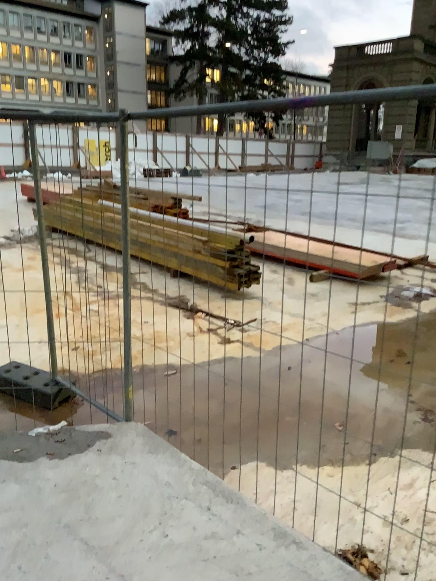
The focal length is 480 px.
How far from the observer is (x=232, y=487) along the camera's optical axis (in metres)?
2.64

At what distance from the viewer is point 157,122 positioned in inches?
88.9

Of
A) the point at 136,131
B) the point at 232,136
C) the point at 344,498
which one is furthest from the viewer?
the point at 344,498

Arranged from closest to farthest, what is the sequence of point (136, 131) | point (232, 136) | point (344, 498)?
1. point (232, 136)
2. point (136, 131)
3. point (344, 498)

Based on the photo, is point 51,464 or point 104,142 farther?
point 104,142

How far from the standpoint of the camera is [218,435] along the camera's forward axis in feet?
9.73

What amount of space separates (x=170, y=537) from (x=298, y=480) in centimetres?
94

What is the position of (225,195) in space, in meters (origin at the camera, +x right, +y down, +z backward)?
(0.03, -0.40, -2.03)

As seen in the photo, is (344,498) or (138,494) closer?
(138,494)

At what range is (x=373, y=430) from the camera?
3.06m

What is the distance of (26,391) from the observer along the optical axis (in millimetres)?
3275

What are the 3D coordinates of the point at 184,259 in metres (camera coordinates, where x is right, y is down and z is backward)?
(-0.16, -0.15, -2.32)

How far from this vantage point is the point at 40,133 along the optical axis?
298 cm

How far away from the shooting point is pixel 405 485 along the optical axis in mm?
2597

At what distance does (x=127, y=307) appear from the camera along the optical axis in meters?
2.61

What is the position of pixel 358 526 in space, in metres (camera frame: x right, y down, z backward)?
(0.68, 1.15, -2.38)

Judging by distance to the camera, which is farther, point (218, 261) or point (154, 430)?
point (154, 430)

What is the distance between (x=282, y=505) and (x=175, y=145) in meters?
1.86

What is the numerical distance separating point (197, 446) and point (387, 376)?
5.95ft

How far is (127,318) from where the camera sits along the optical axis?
263 cm

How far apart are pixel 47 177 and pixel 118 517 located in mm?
2035

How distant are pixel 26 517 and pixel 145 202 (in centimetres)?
150

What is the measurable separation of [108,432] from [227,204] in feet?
4.74
